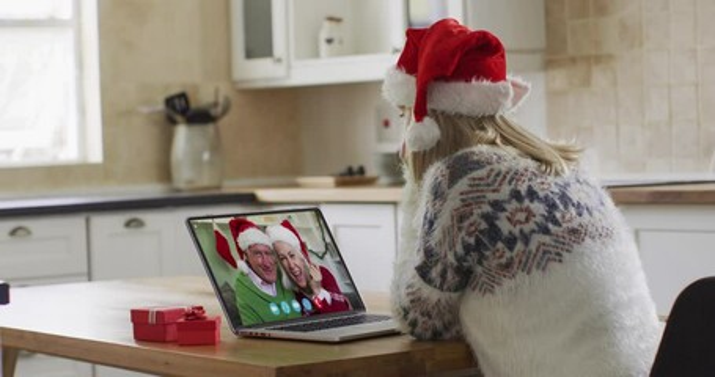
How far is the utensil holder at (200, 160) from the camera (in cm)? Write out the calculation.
Edges: (196, 124), (196, 189)
True size ≈ 26.7 cm
Size in the image = 189 − 124 = 65 px
Focal length ≈ 1460 px
Depth = focal length × true size ÷ size in the image = 1460 × 26.7 ÷ 65 = 599.7 cm
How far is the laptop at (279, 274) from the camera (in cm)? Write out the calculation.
Edges: (187, 219), (396, 331)
True size ≈ 44.4 cm
Size in the image = √((396 − 187)² + (331 − 219)²) = 237 px
Depth = focal length × true size ÷ size in the image = 1460 × 44.4 ÷ 237 = 273.5 cm
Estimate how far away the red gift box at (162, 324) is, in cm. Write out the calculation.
Edges: (130, 313), (185, 313)
True size ≈ 9.6 cm
Size in the image = 185 − 130 = 55 px
Depth = focal length × true size ÷ size in the image = 1460 × 9.6 ÷ 55 = 254.8 cm
